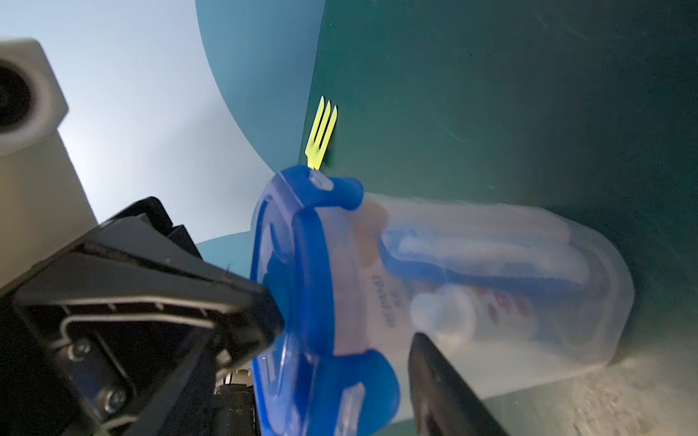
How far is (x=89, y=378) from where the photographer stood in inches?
4.10

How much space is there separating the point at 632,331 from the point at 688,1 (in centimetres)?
12.2

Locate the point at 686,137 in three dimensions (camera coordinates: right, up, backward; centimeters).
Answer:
(12.4, 2.9, -13.8)

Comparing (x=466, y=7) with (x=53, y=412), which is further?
(x=466, y=7)

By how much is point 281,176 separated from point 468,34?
18.7cm

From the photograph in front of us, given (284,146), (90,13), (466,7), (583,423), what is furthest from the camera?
(284,146)

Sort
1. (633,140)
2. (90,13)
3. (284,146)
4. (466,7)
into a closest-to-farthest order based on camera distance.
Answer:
(633,140) → (466,7) → (90,13) → (284,146)

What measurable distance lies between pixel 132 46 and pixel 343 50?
1.086 ft

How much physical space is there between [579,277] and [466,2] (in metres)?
0.180

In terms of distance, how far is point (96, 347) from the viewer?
10.4 centimetres

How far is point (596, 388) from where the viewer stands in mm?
172

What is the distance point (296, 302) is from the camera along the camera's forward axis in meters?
0.097

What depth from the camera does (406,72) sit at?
0.952 ft

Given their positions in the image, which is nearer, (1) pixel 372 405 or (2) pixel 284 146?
(1) pixel 372 405

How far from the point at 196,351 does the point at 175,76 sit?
1.750 feet

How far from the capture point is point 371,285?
4.15 inches

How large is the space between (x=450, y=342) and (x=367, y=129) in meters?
0.270

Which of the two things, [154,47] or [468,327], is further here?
[154,47]

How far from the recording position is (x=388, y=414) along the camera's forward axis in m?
0.103

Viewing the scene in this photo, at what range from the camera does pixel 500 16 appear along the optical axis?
204 mm

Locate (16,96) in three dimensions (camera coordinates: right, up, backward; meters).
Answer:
(-0.104, 0.035, -0.086)

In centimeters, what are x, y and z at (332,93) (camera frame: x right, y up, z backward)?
(-2.4, 16.3, -44.1)

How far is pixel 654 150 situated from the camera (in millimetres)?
146
